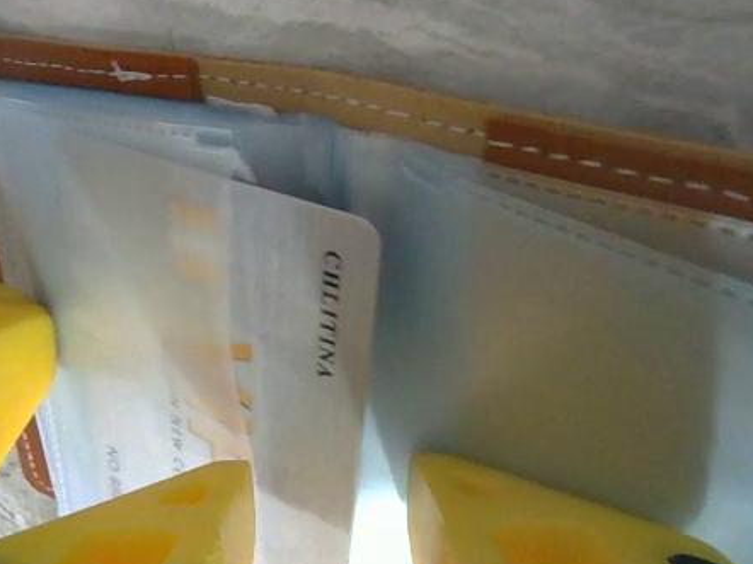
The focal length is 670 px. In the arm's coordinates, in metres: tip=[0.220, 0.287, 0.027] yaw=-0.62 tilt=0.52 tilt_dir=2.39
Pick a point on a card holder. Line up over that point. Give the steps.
Card holder: pixel (585, 217)
Where the gripper would land: (336, 481)
Offset right in the picture: about 0.027 m
Offset up in the picture: about 0.041 m
Picture right, in the arm's axes = (cos(yaw), sin(yaw)) = (cos(-0.62), sin(-0.62)) = (0.814, -0.581)
Picture up, in the arm's axes = (-sin(yaw), cos(yaw)) = (0.581, 0.814)
Move = offset right * picture right + offset up * picture up = 0.027 * (0.814, -0.581) + 0.041 * (0.581, 0.814) = (0.046, 0.018) m
New position = tip + move = (0.220, 0.287) + (0.046, 0.018) = (0.266, 0.305) m
Distance to move = sqrt(0.046^2 + 0.018^2) = 0.049 m
Lined up before the move (within 0.02 m)? 0.049 >= 0.02, so no
